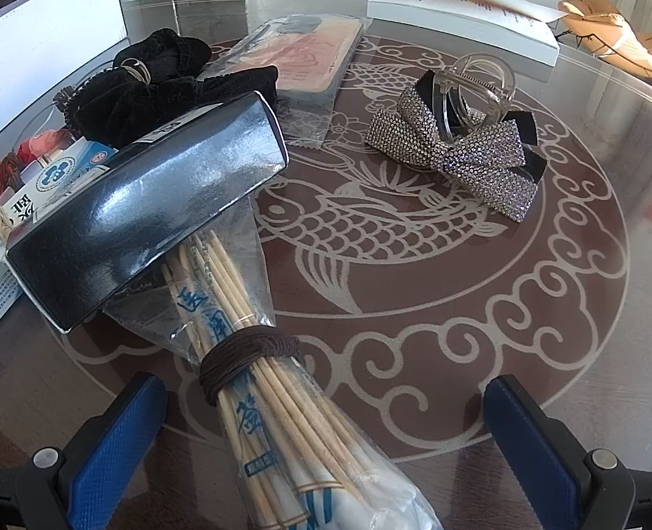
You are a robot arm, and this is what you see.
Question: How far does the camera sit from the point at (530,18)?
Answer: Maybe 12.9 inches.

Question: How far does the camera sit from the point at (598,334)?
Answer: Maybe 4.9 inches.

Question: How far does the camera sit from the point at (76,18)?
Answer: Maybe 10.2 inches.

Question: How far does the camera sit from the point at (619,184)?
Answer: Maybe 7.2 inches.

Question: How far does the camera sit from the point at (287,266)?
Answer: Maybe 5.6 inches.

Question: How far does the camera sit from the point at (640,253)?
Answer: Maybe 5.9 inches.

